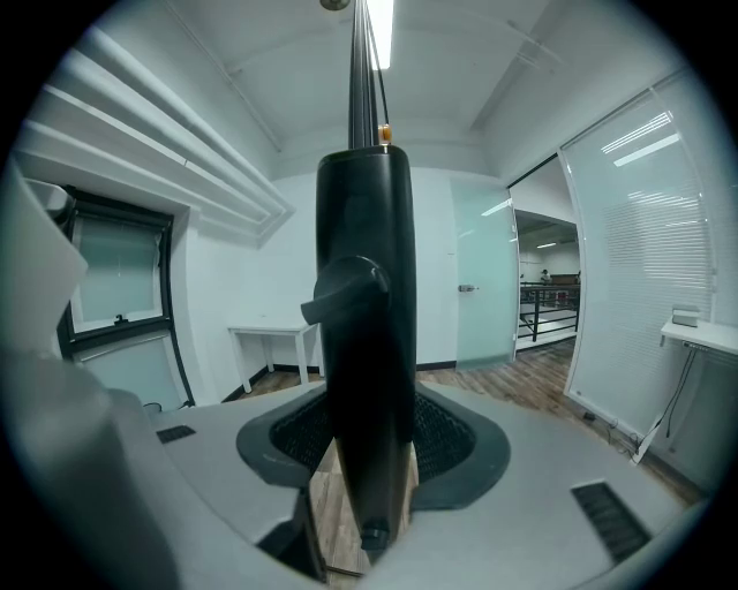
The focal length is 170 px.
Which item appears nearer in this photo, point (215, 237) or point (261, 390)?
point (215, 237)

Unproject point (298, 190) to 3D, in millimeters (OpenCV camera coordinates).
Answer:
(-900, -1333, 1927)

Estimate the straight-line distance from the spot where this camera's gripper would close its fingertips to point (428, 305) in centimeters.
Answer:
199.4

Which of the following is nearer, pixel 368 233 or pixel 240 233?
pixel 368 233

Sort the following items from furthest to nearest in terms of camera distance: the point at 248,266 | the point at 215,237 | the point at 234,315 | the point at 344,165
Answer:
the point at 248,266, the point at 234,315, the point at 215,237, the point at 344,165

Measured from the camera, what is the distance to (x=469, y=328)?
1.959 metres

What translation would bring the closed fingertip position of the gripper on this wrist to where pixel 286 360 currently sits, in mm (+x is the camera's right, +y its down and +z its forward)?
(-1091, 809, 2010)

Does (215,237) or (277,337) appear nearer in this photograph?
(215,237)

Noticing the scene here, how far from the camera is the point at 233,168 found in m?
1.096

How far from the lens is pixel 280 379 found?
193.5 cm

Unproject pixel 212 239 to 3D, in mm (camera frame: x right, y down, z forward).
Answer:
(-1516, -548, 1310)

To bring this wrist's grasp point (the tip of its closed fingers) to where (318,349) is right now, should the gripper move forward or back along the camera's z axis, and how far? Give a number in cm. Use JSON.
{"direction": "forward", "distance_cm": 196.6}

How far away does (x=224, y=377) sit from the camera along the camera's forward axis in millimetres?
1345

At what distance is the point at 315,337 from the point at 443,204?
88.32 inches

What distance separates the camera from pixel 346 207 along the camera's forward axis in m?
0.068

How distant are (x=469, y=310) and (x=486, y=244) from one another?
84.1 cm

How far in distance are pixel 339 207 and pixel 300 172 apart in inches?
105.53

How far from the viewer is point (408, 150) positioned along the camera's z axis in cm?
192.5

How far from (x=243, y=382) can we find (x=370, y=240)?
2277mm

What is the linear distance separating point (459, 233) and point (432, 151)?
1252mm

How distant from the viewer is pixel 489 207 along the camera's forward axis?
1.831m

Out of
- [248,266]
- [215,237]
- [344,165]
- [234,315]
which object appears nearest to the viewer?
[344,165]

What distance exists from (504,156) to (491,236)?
124.1 cm

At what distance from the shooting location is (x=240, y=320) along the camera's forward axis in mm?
1660

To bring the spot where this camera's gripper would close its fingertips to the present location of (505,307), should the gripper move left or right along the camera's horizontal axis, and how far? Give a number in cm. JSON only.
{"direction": "right", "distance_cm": 177.1}

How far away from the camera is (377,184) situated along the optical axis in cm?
6.5

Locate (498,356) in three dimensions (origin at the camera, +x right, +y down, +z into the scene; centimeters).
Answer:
(174.6, 82.5, 195.9)
